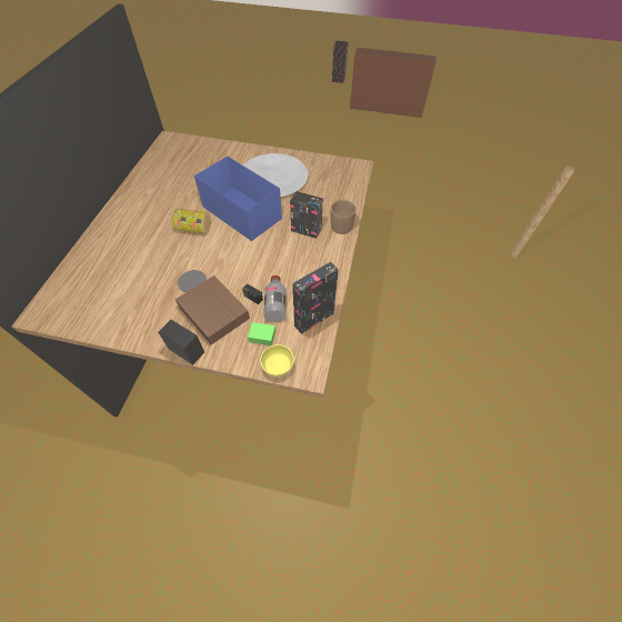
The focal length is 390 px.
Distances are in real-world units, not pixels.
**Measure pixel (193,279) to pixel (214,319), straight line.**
8.0 inches

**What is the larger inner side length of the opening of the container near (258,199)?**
10.0 inches

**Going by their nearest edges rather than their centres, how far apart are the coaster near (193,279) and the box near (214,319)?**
0.5 inches

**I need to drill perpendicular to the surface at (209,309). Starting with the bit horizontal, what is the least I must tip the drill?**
90 degrees

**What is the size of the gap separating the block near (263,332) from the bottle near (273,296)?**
0.9 inches

